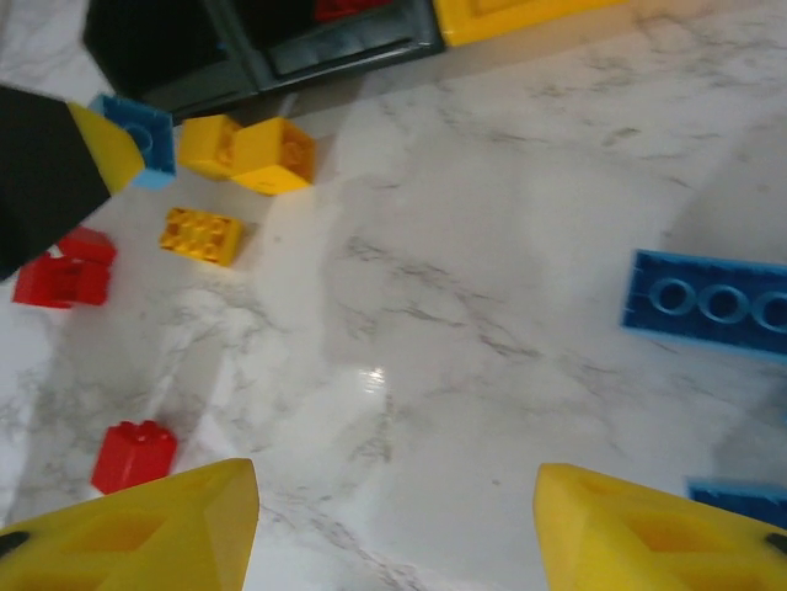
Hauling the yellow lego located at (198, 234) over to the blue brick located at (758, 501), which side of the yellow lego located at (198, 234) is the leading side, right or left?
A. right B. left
A
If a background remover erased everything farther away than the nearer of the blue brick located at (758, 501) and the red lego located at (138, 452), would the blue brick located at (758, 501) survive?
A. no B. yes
B
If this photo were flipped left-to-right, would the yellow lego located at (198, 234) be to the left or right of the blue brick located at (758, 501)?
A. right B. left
A
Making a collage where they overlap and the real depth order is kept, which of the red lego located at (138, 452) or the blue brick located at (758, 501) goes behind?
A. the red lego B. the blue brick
A
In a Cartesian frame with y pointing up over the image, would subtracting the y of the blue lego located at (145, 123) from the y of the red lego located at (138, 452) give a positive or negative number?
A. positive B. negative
B
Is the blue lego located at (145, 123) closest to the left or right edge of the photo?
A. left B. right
A
